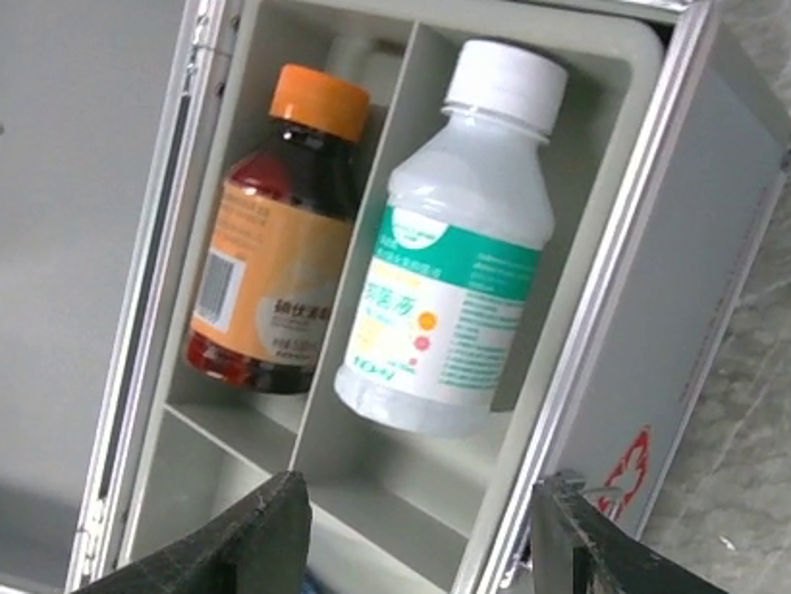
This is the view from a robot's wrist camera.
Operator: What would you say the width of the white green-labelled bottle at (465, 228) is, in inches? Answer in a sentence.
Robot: Side to side, the width of the white green-labelled bottle at (465, 228) is about 1.6 inches.
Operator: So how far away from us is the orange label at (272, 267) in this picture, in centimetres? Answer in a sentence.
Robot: The camera sees the orange label at (272, 267) at a depth of 23.1 centimetres.
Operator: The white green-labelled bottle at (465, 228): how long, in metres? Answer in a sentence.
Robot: Measured along its longest side, the white green-labelled bottle at (465, 228) is about 0.100 metres.
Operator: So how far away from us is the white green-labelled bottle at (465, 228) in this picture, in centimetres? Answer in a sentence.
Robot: The white green-labelled bottle at (465, 228) is at a depth of 18.8 centimetres.
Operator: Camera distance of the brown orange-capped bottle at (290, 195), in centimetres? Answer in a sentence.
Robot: In camera coordinates, the brown orange-capped bottle at (290, 195) has a depth of 22.8 centimetres.
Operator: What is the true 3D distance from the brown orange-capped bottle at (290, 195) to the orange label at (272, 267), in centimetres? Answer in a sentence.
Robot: The 3D distance between the brown orange-capped bottle at (290, 195) and the orange label at (272, 267) comes to 2.2 centimetres.
